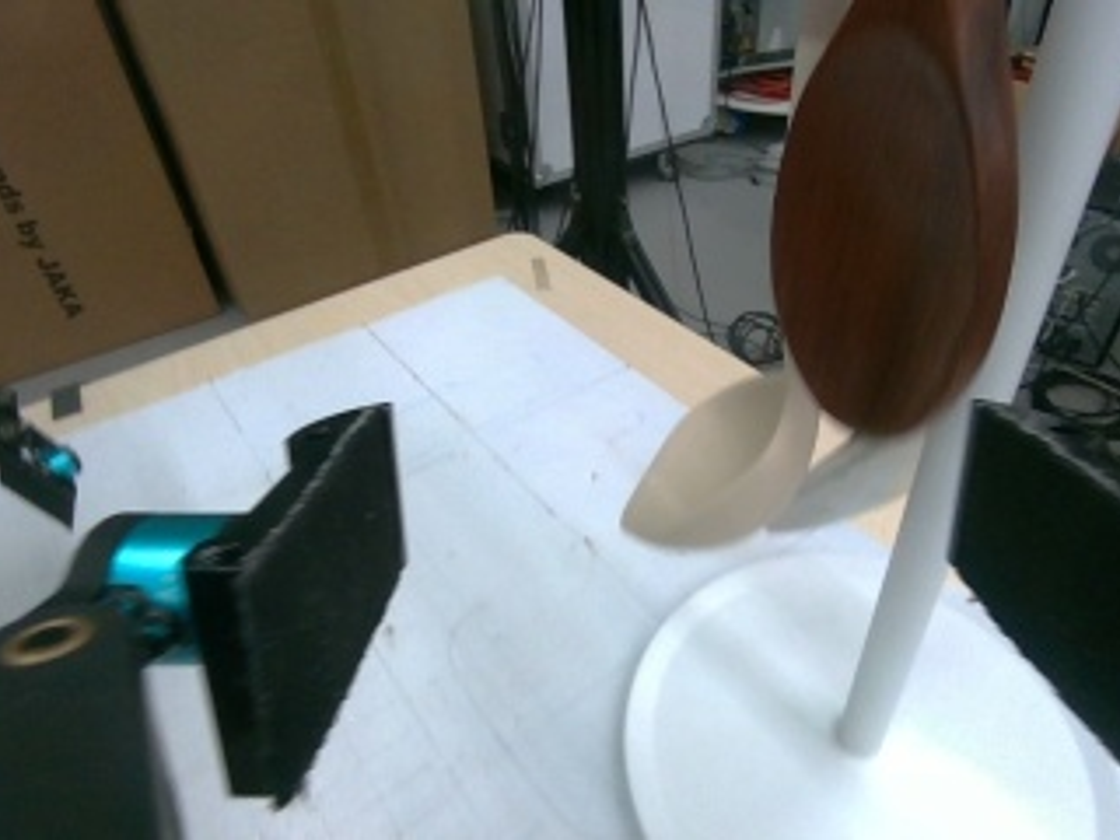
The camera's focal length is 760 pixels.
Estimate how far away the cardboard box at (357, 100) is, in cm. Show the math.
Actual size ≈ 73.7 cm
Endpoints: (181, 163), (471, 60)
Apparent size = √((471 − 181)² + (163 − 60)²) = 308 px
Distance = focal length × actual size / apparent size = 760 × 73.7 / 308 = 181.9 cm
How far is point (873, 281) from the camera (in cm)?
16.5
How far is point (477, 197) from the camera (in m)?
2.145
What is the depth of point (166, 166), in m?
1.781
